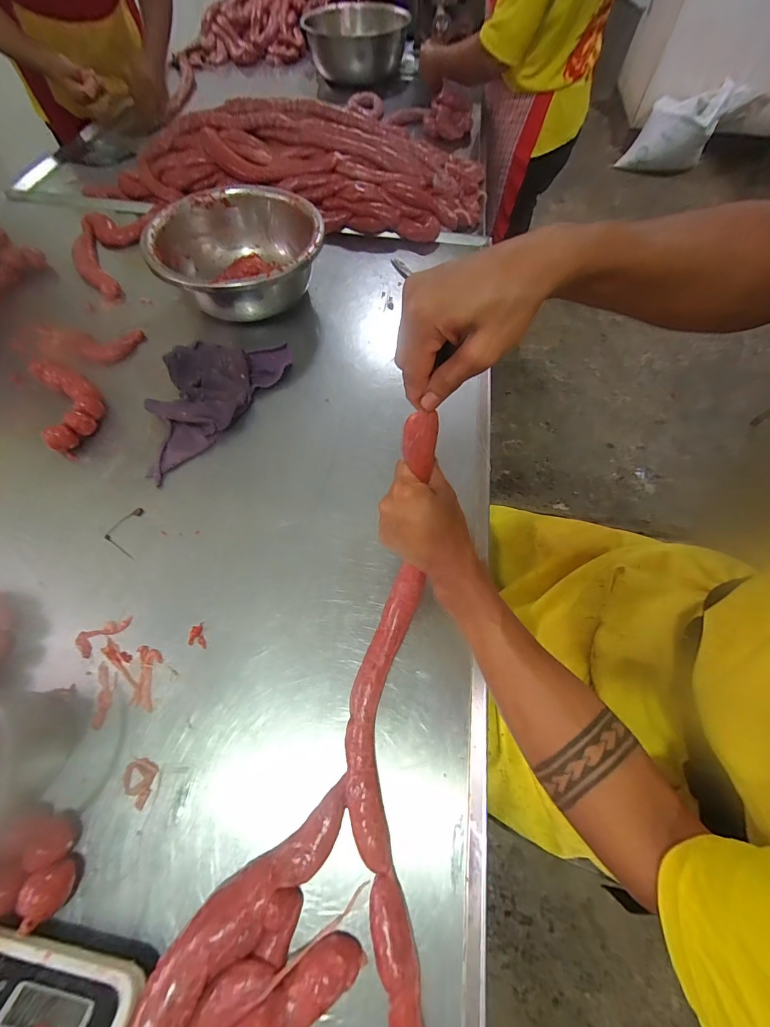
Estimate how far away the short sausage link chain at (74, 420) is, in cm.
58.4
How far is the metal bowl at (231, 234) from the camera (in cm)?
67.9
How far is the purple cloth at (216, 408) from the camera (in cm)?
59.1
